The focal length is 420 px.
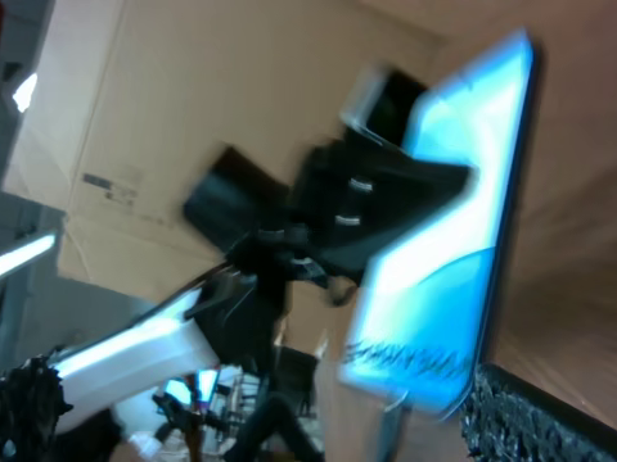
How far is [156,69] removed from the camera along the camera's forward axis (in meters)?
0.87

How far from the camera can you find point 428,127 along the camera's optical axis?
0.24m

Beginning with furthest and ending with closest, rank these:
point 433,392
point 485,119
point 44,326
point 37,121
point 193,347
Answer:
point 44,326 → point 37,121 → point 193,347 → point 485,119 → point 433,392

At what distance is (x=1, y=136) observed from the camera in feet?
9.92

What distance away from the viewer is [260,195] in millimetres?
311

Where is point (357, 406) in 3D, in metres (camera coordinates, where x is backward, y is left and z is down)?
(-0.679, -0.078, 0.281)

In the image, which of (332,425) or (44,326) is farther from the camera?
(44,326)

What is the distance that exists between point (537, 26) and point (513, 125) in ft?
1.51

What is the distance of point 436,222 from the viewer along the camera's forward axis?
193mm

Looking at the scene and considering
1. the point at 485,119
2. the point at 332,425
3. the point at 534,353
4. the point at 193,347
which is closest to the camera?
the point at 485,119

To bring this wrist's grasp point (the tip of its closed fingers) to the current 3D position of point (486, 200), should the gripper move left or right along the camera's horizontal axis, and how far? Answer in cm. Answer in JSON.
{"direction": "right", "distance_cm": 7.8}

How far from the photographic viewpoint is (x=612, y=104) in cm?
37.4

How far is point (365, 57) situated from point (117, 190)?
625 millimetres

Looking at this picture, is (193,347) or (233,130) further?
(233,130)

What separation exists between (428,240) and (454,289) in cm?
3.4

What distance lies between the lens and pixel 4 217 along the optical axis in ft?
10.33

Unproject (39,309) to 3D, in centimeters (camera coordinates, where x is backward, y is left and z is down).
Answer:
(-333.4, 228.9, 67.4)

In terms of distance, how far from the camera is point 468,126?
203mm

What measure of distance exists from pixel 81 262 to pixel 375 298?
35.76 inches

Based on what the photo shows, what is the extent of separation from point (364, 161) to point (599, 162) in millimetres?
239

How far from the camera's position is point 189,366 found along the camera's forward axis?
0.34 m

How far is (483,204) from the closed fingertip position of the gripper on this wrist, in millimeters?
116

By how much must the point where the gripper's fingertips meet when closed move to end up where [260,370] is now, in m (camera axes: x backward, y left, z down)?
(-0.249, 0.031, 0.081)

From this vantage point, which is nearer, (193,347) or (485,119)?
(485,119)

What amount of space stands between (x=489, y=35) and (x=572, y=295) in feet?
1.57

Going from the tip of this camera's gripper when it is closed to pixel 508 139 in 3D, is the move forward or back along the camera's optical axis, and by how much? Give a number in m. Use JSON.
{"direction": "forward", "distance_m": 0.079}

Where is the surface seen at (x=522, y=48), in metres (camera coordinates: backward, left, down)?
(-0.187, -0.091, -0.079)
